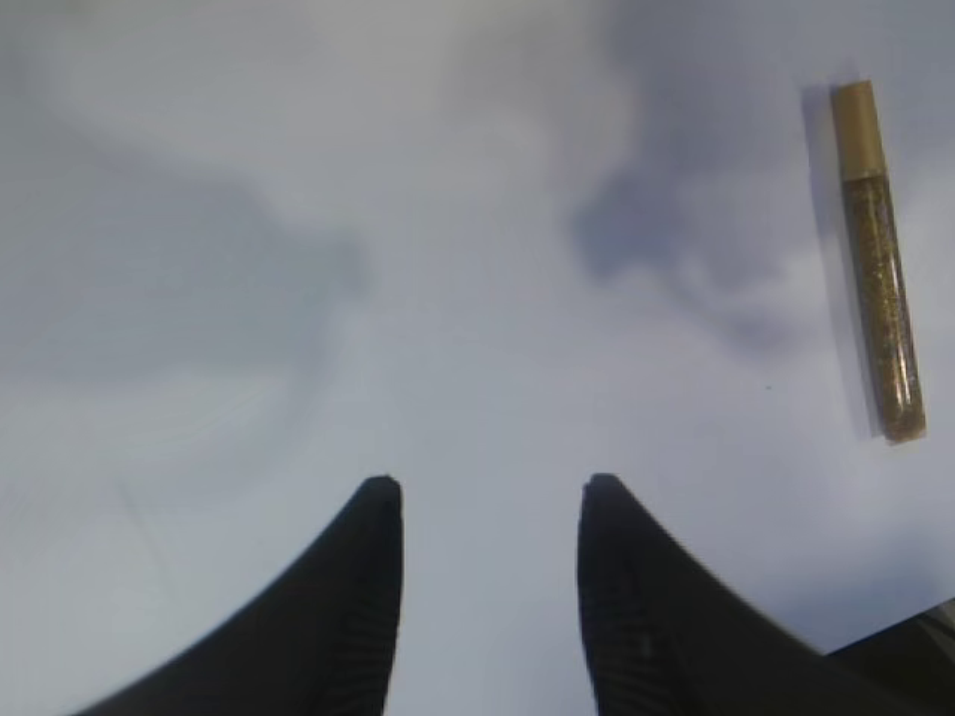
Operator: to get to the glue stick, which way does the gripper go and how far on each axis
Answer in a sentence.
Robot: I'd say 13.6 cm right, 0.3 cm up and 15.0 cm forward.
